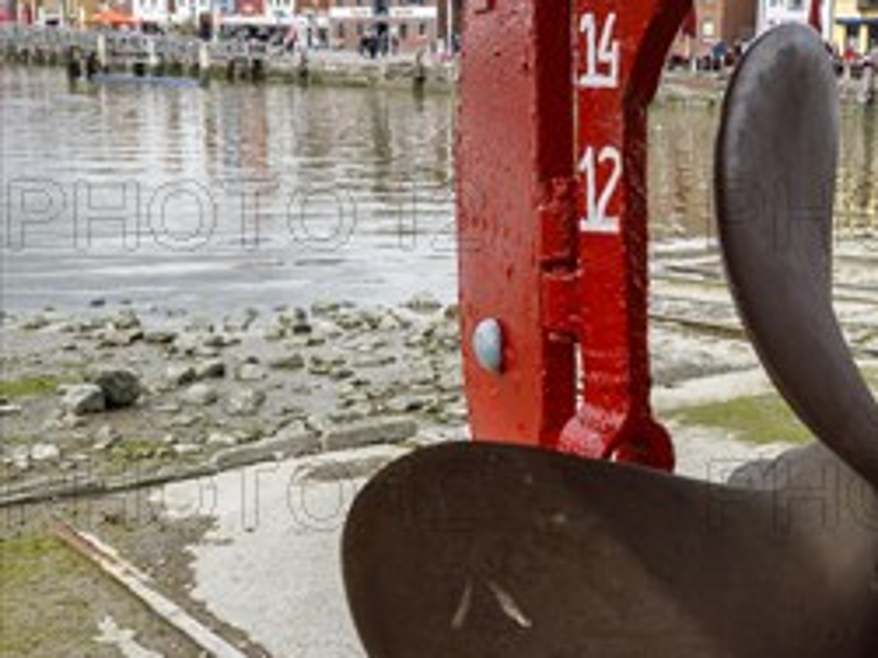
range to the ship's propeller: 2.10 m.
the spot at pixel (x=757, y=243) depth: 2.33 m.
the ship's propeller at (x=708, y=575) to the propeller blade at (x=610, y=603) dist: 0.15 m.
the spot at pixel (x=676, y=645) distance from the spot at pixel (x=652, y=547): 0.11 m.
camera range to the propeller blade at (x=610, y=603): 2.01 m.
